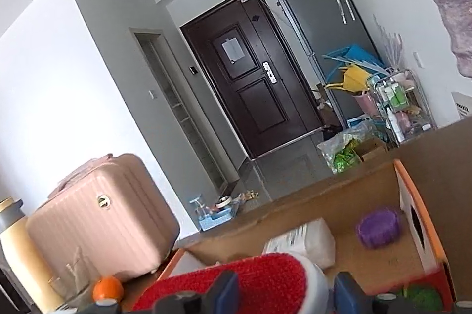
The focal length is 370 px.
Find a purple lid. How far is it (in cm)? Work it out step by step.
Position in the image: (378, 228)
Edges: (359, 238), (401, 219)
Span in the image = sqrt((401 - 359)^2 + (238 - 219)^2) = 46 px
Actual span: about 5.2 cm
Depth = focal length * actual span / span in the image = 370 * 5.2 / 46 = 41.8 cm
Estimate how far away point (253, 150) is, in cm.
499.0
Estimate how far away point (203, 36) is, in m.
4.483
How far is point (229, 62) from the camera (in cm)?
459.9
